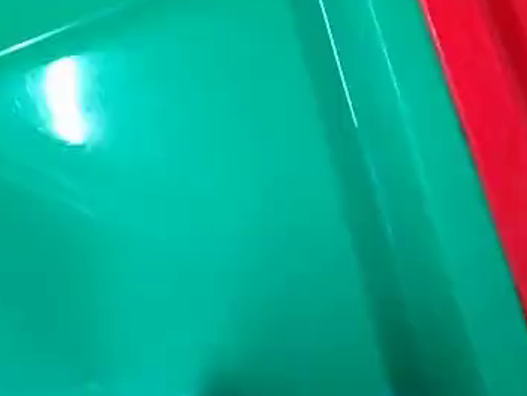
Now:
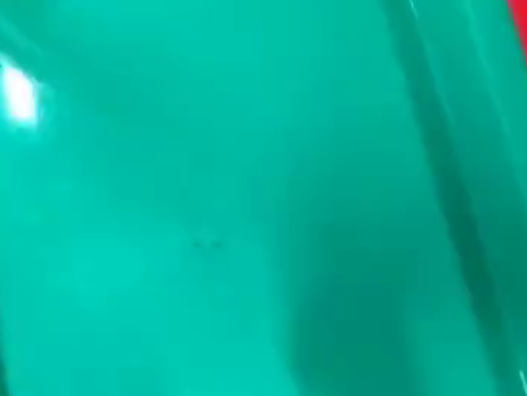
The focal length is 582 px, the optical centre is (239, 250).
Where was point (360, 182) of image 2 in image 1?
[285, 325]
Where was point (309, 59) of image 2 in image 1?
[229, 170]
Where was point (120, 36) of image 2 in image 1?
[23, 143]
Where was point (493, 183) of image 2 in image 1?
[447, 340]
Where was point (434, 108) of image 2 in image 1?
[379, 233]
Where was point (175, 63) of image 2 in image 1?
[80, 174]
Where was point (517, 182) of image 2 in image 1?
[474, 344]
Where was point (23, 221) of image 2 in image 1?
out of view
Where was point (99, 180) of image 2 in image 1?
out of view
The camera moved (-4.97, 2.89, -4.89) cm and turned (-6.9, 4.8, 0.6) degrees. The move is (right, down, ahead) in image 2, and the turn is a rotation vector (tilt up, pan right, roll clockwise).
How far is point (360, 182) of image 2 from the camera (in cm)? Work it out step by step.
Same point in image 1: (285, 325)
Lens distortion: small
Without the rotation = (285, 325) rotated by (6.9, -4.8, -0.6) degrees = (236, 254)
Shift in x = 236 - 360 = -124 px
Pixels from centre = 236 - 239 = -3 px
Depth = (focal length · move right - pixels from centre · move ahead) / shift = (582 · (-4.97) - (-3) · (-4.89)) / (-124) = (-2892.54 - 14.67) / (-124) = -2907.21 / (-124) = 23.4 cm
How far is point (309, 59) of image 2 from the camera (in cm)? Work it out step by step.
Same point in image 1: (229, 170)
Lens distortion: small
Without the rotation = (229, 170) rotated by (6.9, -4.8, -0.6) degrees = (178, 97)
Shift in x = 178 - 309 = -131 px
Pixels from centre = 178 - 239 = -61 px
Depth = (focal length · move right - pixels from centre · move ahead) / shift = (582 · (-4.97) - (-61) · (-4.89)) / (-131) = (-2892.54 - 298.29) / (-131) = -3190.83 / (-131) = 24.4 cm
